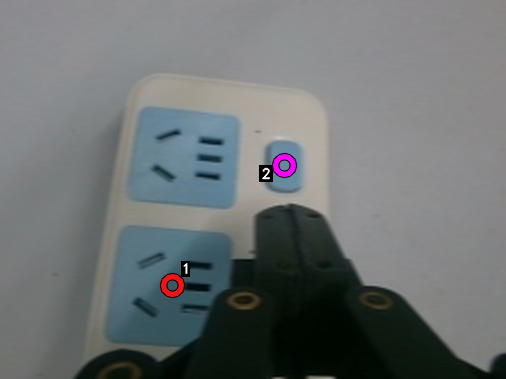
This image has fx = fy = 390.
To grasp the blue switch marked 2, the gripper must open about 1.2cm.
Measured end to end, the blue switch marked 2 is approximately 1.8cm.
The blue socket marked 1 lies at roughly 11.5cm from the camera.
